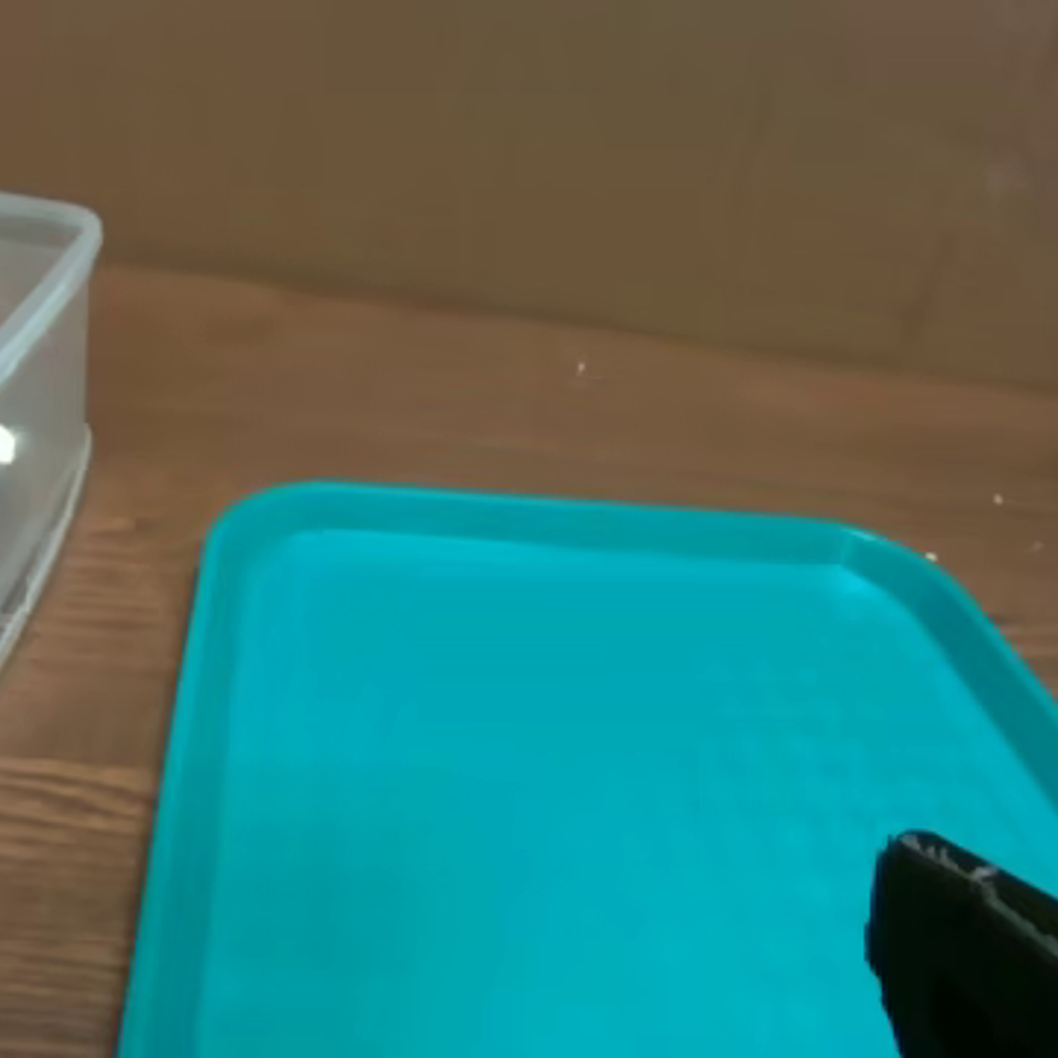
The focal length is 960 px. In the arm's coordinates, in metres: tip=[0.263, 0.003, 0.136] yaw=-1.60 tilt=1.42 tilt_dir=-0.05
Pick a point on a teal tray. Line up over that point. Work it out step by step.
Teal tray: at (571, 730)
Where the gripper would land: below the image
Gap right in the image ≈ 0.073 m
Gap up in the image ≈ 0.162 m
Image right, in the arm's axes = (cos(yaw), sin(yaw)) = (cos(-1.60), sin(-1.60)) = (-0.029, -1.000)
Image up, in the arm's axes = (-sin(yaw), cos(yaw)) = (1.000, -0.029)
Move = gap right × image right + gap up × image up = 0.073 × (-0.029, -1.000) + 0.162 × (1.000, -0.029) = (0.160, -0.078) m
New position = tip + move = (0.263, 0.003) + (0.160, -0.078) = (0.423, -0.075) m
Length of the move = √(0.160² + (-0.078)²) = 0.178 m
Lined up before the move (within 0.02 m)? 0.178 ≥ 0.02, so no
